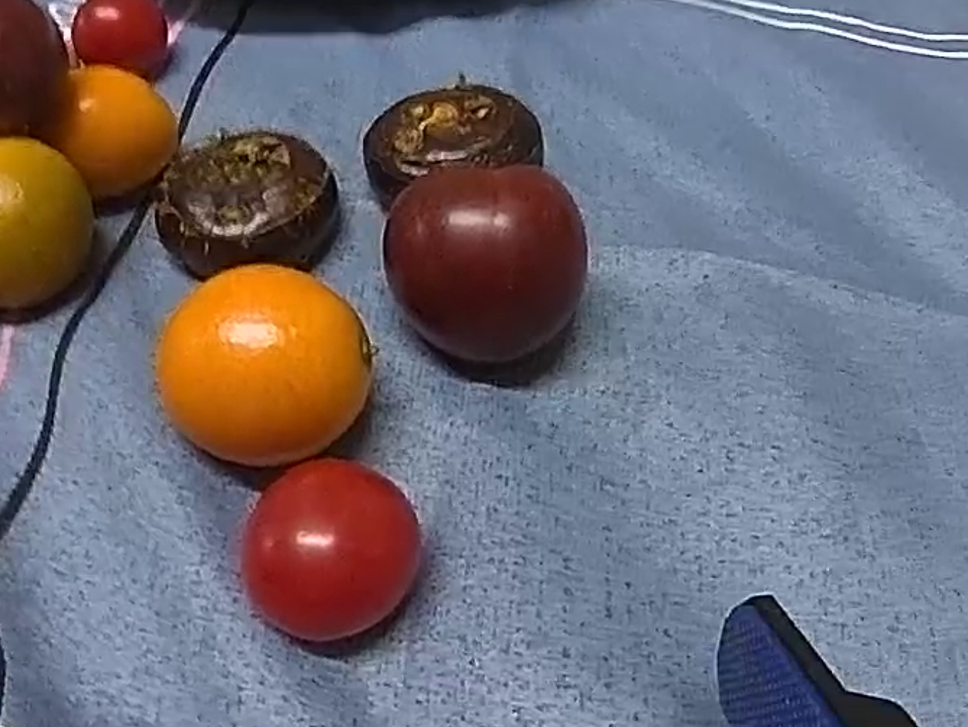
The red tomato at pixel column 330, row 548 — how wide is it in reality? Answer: about 2.9 cm
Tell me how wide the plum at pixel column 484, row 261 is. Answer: about 4.0 cm
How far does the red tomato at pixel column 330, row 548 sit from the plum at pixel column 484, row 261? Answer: about 6.2 cm
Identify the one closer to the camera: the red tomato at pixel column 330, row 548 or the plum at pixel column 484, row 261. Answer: the red tomato
